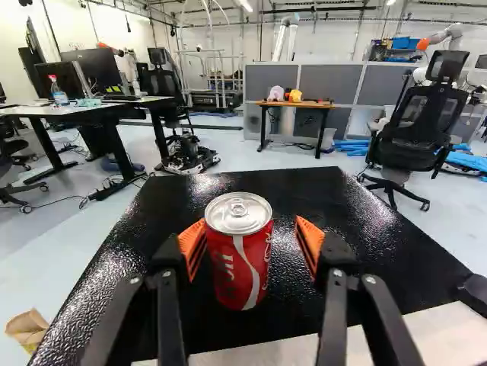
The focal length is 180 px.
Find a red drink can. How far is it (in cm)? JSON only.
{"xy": [240, 255], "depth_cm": 13.7}
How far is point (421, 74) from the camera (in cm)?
174.1
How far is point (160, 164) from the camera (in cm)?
232.8
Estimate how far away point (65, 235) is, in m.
1.324
